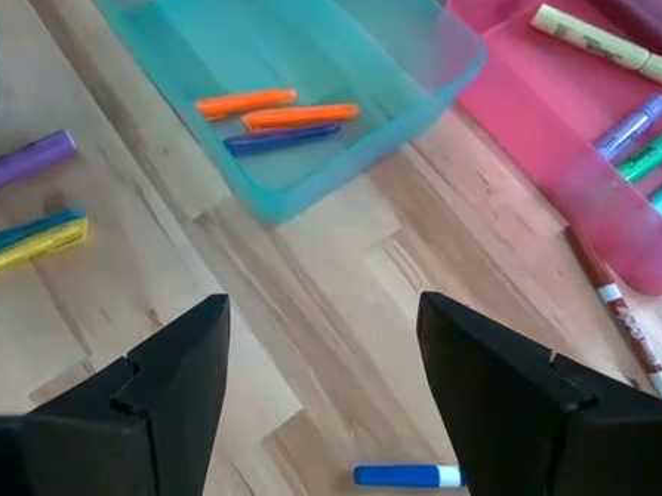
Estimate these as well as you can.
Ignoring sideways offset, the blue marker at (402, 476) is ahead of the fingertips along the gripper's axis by eleven centimetres.
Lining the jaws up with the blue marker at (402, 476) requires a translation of six centimetres right and seventeen centimetres down.
